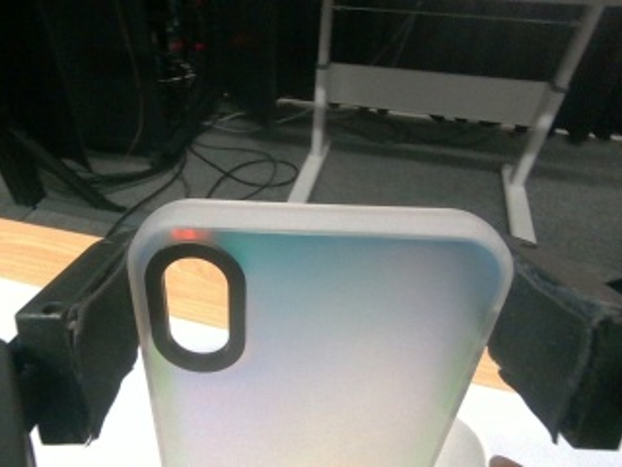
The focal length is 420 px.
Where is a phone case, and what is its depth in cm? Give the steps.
Location: (368, 287)
Edge pixels: (138, 333), (488, 333)
Size in pixels = 488 - 138 = 350 px
True size ≈ 6.5 cm
Depth = focal length · true size / size in pixels = 420 · 6.5 / 350 = 7.8 cm
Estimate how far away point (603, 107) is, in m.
1.733
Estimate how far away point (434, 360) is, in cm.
8.1
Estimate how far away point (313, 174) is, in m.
1.626
